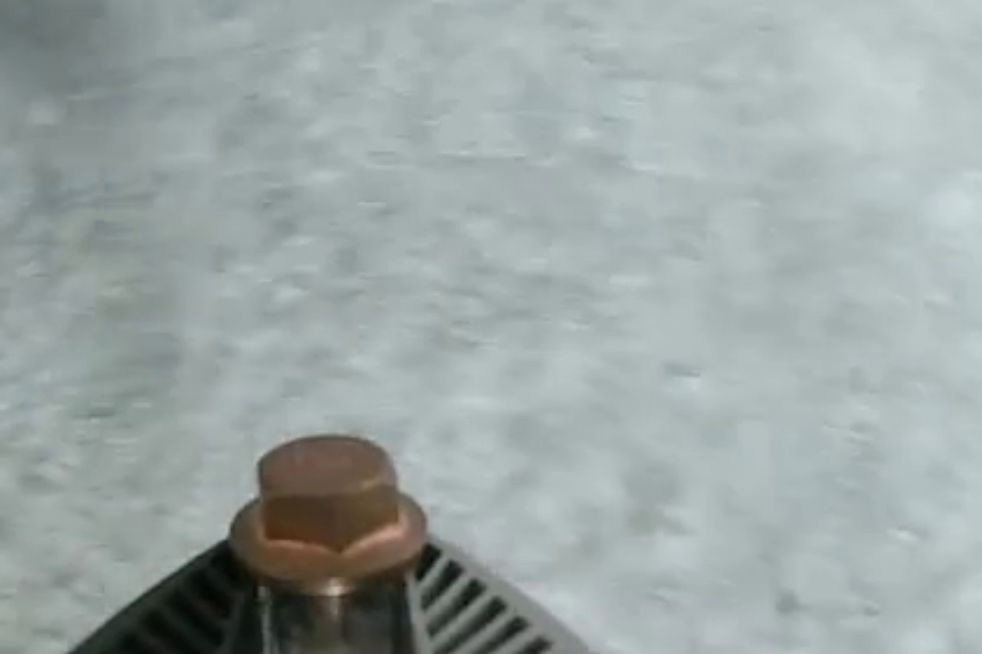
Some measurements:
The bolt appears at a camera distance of 114 millimeters.
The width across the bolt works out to 19 millimeters.
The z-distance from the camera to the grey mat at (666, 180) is 221 millimeters.
